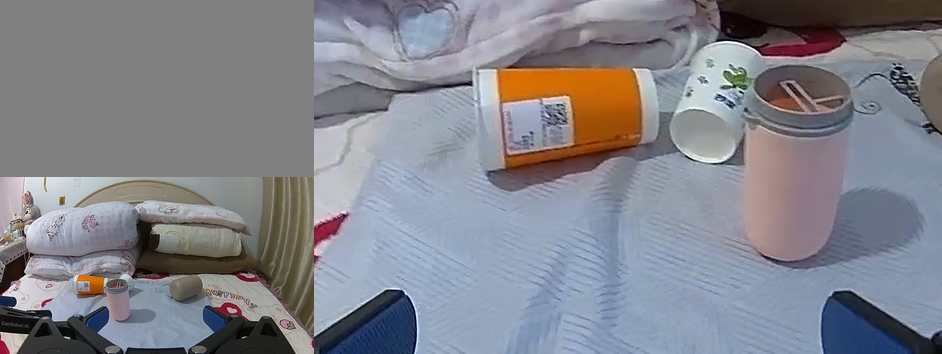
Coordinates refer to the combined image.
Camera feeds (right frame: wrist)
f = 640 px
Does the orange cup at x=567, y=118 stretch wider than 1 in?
yes
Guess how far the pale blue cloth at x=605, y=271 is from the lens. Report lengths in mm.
404 mm
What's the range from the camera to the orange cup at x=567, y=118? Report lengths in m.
0.474 m
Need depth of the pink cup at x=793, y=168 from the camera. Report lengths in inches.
13.9 in
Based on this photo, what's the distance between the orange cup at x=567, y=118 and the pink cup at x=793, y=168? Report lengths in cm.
18.6 cm
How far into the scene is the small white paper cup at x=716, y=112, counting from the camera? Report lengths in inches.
18.5 in
